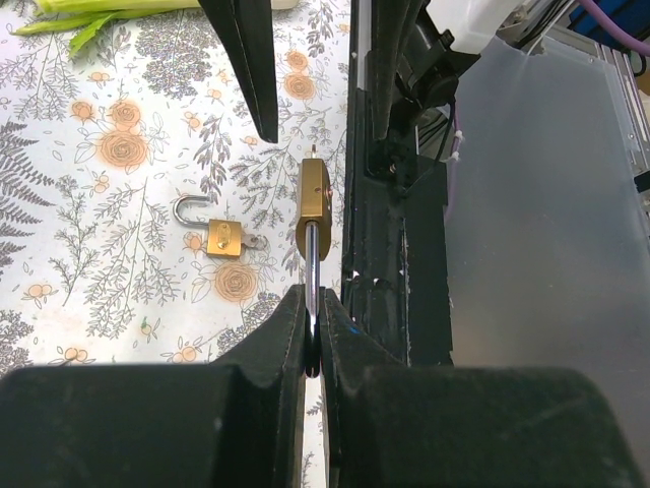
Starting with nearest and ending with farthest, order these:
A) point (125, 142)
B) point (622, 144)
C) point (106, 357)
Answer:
point (106, 357), point (125, 142), point (622, 144)

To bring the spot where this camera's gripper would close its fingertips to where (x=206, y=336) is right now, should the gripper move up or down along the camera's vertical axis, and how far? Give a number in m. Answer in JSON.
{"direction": "down", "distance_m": 0.061}

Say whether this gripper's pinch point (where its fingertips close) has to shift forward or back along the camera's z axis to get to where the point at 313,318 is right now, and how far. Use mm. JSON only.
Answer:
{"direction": "back", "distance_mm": 32}

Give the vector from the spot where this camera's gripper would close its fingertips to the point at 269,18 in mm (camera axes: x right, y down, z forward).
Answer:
(-18, -109, 8)

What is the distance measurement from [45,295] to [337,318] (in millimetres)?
318

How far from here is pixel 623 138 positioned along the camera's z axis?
688 mm

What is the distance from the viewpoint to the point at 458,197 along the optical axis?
51.3 cm

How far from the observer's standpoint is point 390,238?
0.457 m

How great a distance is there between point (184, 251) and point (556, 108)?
635 millimetres

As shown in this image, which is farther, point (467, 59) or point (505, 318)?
point (505, 318)

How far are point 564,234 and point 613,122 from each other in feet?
0.992

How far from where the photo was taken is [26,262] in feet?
1.081

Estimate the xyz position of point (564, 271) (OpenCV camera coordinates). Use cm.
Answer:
(33.3, 3.3, 53.2)

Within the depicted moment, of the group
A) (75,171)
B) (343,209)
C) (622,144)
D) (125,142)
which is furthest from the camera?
(622,144)

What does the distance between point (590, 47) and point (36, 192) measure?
36.99 inches

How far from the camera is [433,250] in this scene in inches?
18.41

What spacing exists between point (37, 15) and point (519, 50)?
2.288 feet

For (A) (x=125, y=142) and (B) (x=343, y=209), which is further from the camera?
(B) (x=343, y=209)

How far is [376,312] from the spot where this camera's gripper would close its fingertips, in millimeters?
283

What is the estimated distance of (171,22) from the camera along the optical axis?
1.507 ft

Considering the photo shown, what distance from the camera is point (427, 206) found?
19.20 inches

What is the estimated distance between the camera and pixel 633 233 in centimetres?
61.0

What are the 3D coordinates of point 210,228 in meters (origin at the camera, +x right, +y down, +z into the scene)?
(-0.102, -0.019, 0.382)

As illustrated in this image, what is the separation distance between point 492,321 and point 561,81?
0.487m

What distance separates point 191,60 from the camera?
45.0 centimetres

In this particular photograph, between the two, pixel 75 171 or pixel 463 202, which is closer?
pixel 75 171

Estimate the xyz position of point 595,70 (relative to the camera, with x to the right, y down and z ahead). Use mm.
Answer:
(520, -330, 734)
